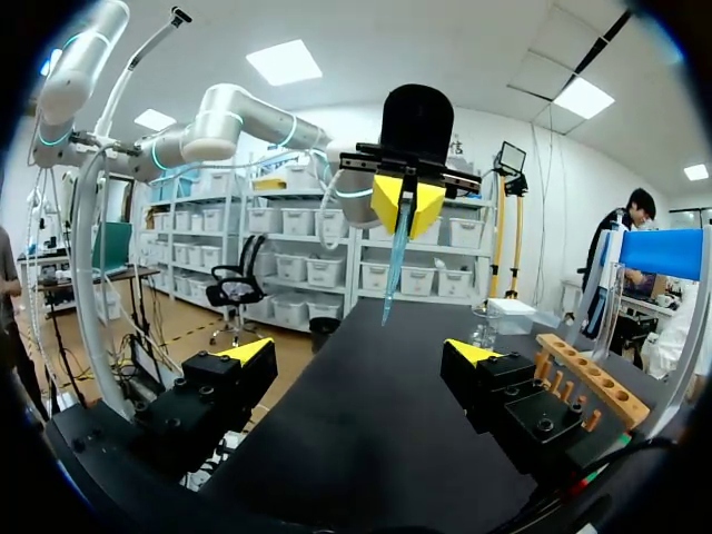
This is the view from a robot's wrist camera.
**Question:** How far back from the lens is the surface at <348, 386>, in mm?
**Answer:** 297 millimetres

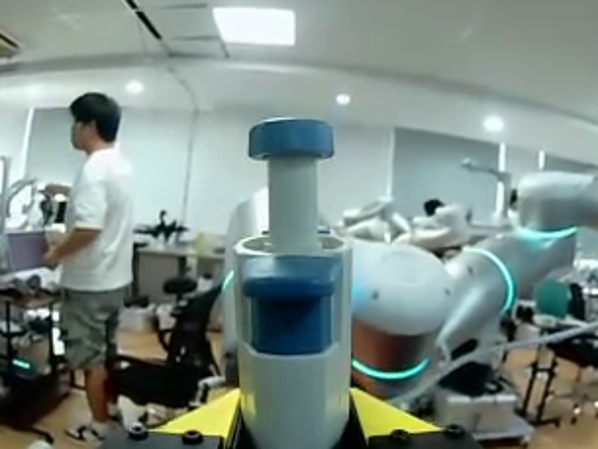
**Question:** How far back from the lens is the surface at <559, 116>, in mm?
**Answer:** 3783 millimetres

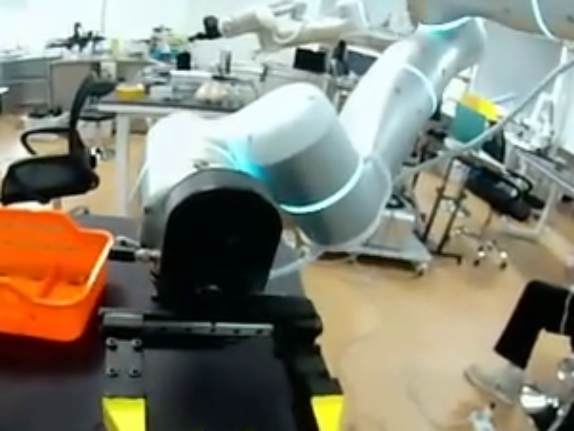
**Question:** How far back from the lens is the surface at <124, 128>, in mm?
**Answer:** 1600 millimetres

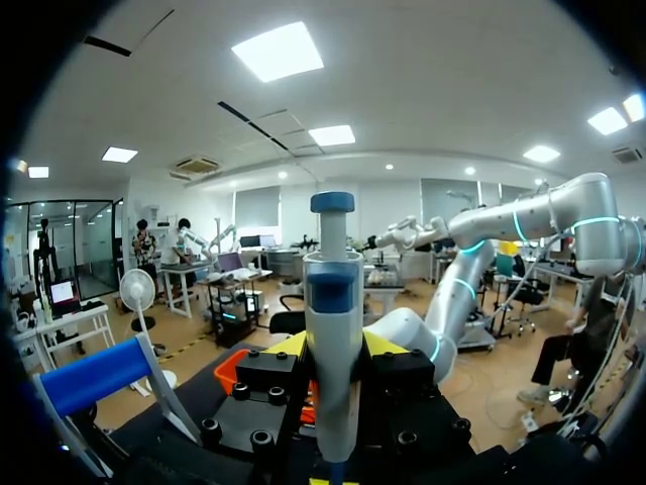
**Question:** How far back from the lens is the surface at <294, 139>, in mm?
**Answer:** 2957 millimetres

